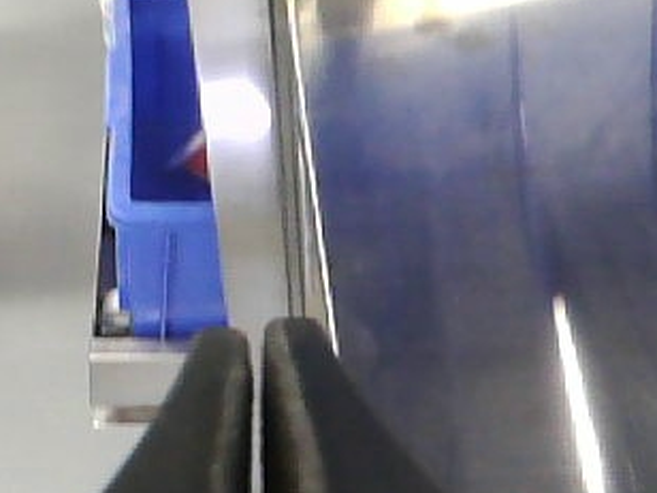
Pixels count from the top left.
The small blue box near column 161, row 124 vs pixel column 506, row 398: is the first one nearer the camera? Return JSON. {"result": false}
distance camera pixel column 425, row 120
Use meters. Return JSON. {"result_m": 0.484}
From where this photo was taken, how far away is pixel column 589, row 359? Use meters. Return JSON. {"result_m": 0.392}
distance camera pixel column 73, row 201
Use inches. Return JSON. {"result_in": 64.3}
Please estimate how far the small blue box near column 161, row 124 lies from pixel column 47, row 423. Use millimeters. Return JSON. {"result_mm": 467}
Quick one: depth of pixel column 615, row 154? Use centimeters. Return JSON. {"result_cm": 46.3}
